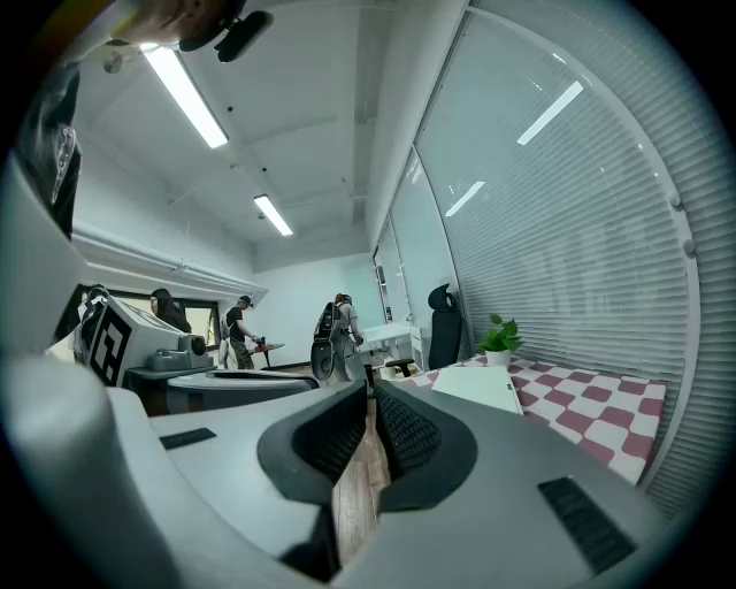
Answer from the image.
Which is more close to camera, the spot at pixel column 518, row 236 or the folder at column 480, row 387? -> The folder at column 480, row 387 is nearer.
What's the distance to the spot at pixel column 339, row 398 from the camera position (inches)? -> Looks like 3.1 inches.
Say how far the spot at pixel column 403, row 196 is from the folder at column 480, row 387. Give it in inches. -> About 72.8 inches.
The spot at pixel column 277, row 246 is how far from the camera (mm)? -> Roughly 4080 millimetres from the viewpoint.
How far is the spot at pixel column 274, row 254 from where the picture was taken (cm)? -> I'd estimate 406.1 centimetres.
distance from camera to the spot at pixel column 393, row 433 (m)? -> The camera is 0.079 metres from the spot at pixel column 393, row 433.
